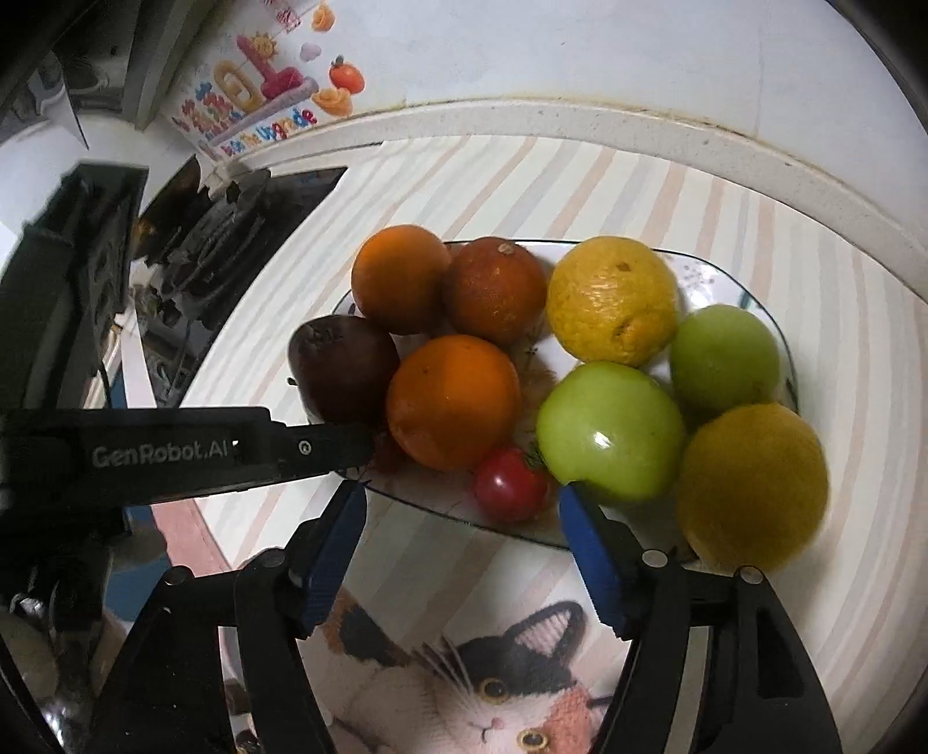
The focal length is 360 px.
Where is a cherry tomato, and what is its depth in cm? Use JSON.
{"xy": [510, 485], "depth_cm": 13.6}
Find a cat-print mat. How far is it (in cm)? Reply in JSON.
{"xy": [493, 684], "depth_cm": 13.9}
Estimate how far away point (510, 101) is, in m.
0.258
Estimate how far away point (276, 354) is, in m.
0.285
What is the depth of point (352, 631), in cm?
17.3
